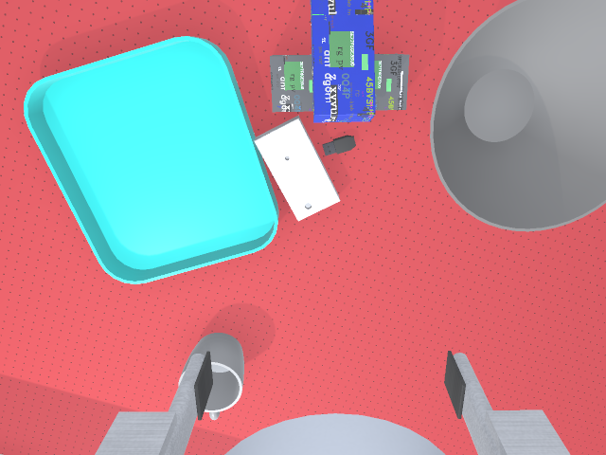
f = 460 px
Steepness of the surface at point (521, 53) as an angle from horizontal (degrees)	57 deg
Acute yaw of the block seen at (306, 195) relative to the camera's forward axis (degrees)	25 deg
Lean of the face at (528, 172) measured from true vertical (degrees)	33 deg
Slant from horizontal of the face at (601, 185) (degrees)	64 deg
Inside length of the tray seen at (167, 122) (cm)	21 cm
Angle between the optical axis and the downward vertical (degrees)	22 deg
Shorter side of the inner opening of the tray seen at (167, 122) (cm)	19 cm
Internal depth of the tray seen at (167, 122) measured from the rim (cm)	3 cm
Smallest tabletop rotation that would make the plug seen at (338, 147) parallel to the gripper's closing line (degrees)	16 deg
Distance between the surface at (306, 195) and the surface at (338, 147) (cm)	6 cm
